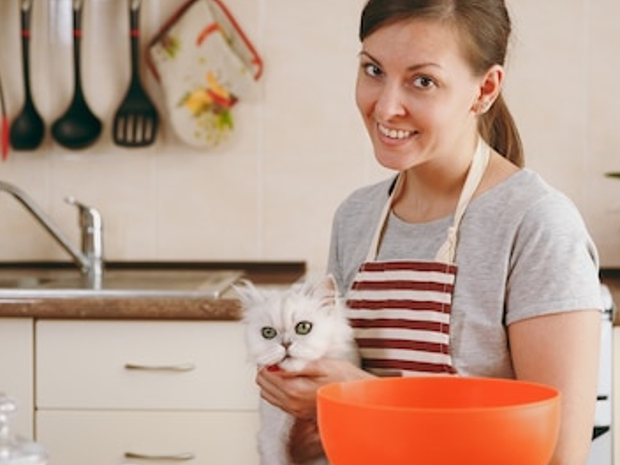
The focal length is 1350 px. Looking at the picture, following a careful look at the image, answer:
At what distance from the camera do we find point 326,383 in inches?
58.4

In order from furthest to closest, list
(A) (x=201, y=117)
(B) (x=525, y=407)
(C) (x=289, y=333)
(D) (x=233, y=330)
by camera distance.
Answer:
(A) (x=201, y=117)
(D) (x=233, y=330)
(C) (x=289, y=333)
(B) (x=525, y=407)

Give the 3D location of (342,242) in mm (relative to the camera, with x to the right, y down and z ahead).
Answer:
(45, 13, 1875)

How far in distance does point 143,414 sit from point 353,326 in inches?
38.2

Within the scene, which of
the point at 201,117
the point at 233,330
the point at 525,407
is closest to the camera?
the point at 525,407

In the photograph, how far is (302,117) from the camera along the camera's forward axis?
122 inches

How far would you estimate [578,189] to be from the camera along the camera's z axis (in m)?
3.08

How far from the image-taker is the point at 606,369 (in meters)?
2.48

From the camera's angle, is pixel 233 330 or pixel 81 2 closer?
pixel 233 330

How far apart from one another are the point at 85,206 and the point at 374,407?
6.27 feet

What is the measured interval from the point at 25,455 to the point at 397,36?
2.56 ft

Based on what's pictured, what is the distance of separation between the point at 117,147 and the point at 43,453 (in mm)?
2083

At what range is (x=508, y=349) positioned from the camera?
1631 millimetres

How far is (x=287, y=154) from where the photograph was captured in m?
3.11

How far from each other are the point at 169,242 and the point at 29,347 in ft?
2.04

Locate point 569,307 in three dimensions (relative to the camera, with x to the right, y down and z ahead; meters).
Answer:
(0.30, 0.09, 1.56)

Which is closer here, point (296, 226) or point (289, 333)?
point (289, 333)

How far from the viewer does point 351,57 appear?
10.1 feet

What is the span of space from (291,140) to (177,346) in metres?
0.73

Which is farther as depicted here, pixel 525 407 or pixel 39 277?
pixel 39 277

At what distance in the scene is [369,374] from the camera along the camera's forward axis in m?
1.58

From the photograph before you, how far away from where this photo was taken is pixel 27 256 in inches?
124

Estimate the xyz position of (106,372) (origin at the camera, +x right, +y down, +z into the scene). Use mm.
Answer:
(-385, 265, 2577)
